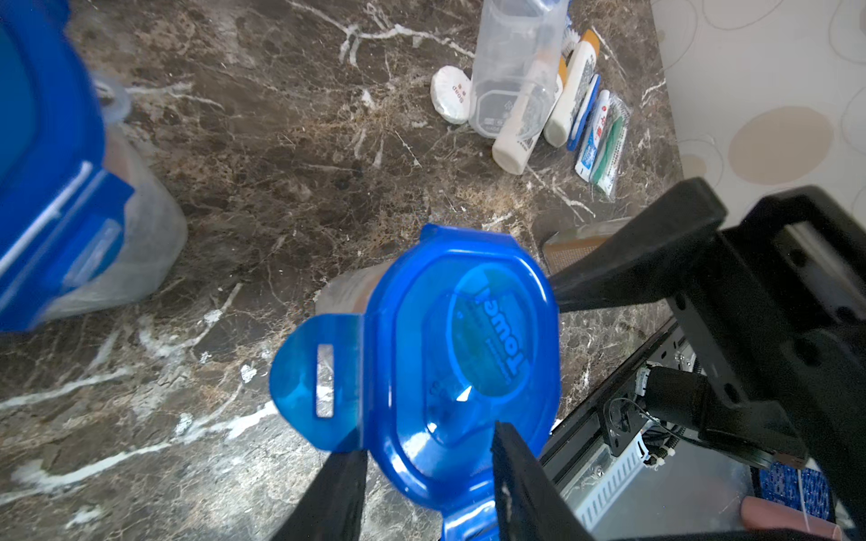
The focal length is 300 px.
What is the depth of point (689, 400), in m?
0.35
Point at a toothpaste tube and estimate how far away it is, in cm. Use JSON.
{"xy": [587, 153], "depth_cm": 36.4}
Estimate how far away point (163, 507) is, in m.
0.17
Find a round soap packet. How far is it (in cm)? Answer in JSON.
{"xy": [449, 85], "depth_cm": 26.6}
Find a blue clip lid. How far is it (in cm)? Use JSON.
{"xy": [446, 361], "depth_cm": 9.5}
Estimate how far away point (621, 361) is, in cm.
39.9
